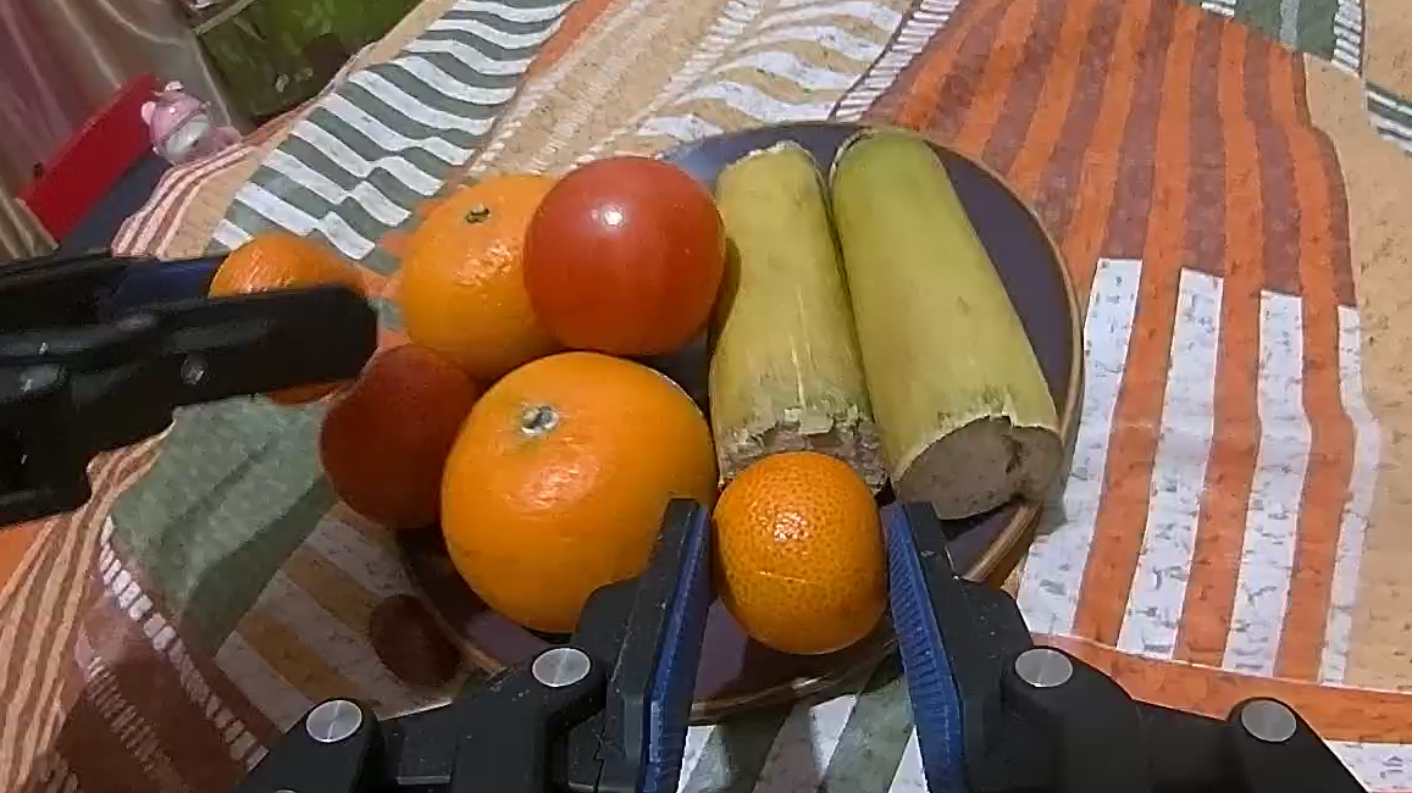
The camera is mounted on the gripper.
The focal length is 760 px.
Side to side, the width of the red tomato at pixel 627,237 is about 45 mm.
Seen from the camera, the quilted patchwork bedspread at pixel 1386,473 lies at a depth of 129 mm.
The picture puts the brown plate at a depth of 137 mm.
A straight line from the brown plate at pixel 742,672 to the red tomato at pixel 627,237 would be 92 mm long.
